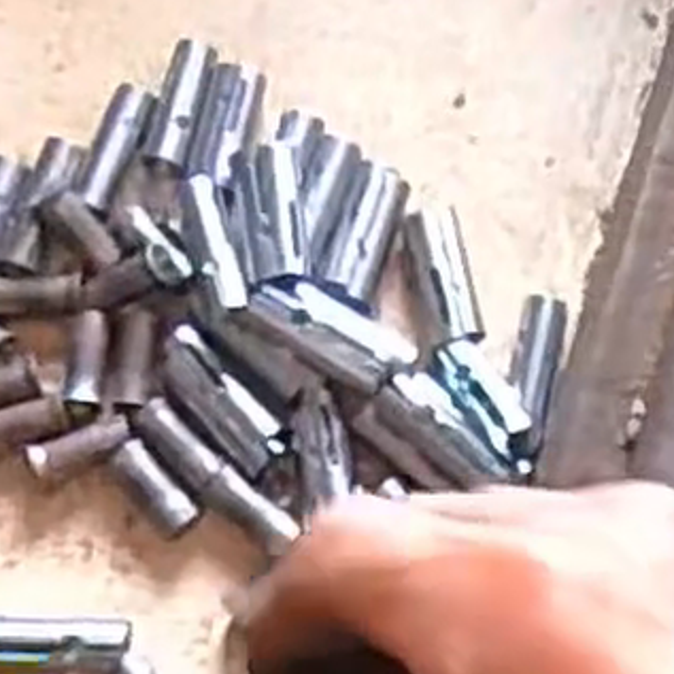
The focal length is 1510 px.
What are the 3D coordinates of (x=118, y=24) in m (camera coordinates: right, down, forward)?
(-0.061, -0.088, 0.426)

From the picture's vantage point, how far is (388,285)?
0.40 m

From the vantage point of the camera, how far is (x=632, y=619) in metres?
0.21

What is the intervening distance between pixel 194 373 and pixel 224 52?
0.10 metres

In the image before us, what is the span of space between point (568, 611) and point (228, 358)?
18.6 cm

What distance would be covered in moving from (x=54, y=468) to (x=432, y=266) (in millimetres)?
106

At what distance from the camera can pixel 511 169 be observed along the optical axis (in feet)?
1.33

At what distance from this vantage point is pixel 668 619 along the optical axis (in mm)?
207

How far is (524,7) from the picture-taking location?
1.384 ft

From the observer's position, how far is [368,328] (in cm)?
38.2

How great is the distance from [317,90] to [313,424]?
0.10 meters

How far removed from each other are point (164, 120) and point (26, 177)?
0.127 ft

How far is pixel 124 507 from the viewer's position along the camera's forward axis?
1.238 feet

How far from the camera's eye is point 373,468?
37.3cm

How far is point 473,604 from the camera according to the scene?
21.2 centimetres

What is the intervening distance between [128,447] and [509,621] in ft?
0.59

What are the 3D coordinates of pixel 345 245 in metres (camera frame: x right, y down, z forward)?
(0.002, -0.024, 0.389)

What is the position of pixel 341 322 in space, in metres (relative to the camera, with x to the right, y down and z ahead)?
(0.001, -0.004, 0.382)
